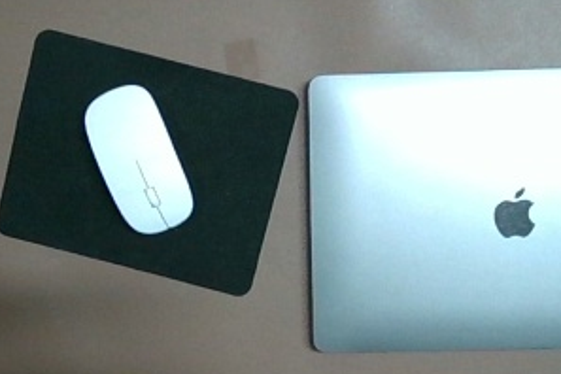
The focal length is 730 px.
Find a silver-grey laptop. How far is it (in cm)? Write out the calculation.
Pixel: (495, 210)
Opposite edges: (513, 73), (519, 346)
Span in the image = sqrt((519 - 513)^2 + (346 - 73)^2) = 273 px
Real span ≈ 20.7 cm
Distance = focal length * real span / span in the image = 730 * 20.7 / 273 = 55.4 cm
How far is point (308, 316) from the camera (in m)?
0.573
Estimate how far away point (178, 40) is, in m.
0.551
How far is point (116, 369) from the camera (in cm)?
58.5
